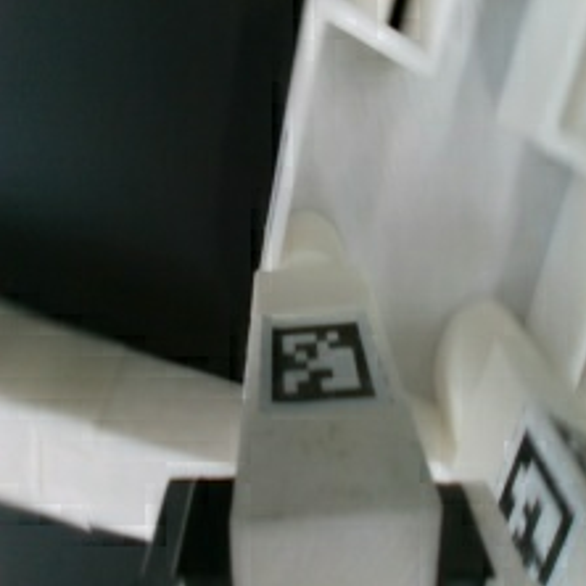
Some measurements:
Operator: Would you say the spot at pixel (238, 252) or the spot at pixel (339, 531) is farther from the camera?
Robot: The spot at pixel (238, 252) lies farther out.
Operator: What's the straight distance from the spot at pixel (397, 230) over to the spot at pixel (114, 302)?
Robot: Straight line: 102 mm.
Operator: Looking at this photo, what's the depth of the spot at pixel (566, 183)?
Robot: About 143 mm.
Operator: Compute the depth of the spot at pixel (397, 230) in camera coordinates.
Robot: It's roughly 146 mm from the lens.
Operator: At what distance from the camera does the spot at pixel (114, 302) appear?
Robot: About 152 mm.
Operator: Let me check the distance from the spot at pixel (566, 183) to the spot at pixel (238, 252).
Robot: 115 mm or so.
